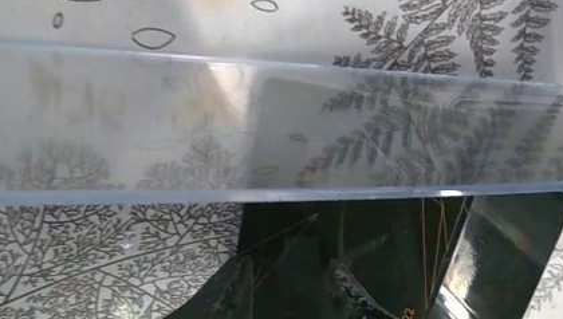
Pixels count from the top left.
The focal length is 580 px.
what is distance of the spot at (314,295) to the camera
0.156 metres

what is distance of the spot at (145,43) to the camera
0.124 metres

what is distance of the spot at (489,215) to the camera
0.153 metres

what is distance of the spot at (388,8) to the camera
0.142 metres

what is distance of the spot at (548,236) to the camera
0.165 metres

what is distance of the spot at (409,89) to the camera
0.143 metres

How far would I have to move to get from the spot at (388,8) to the spot at (548,236) in a straight line?
0.082 metres

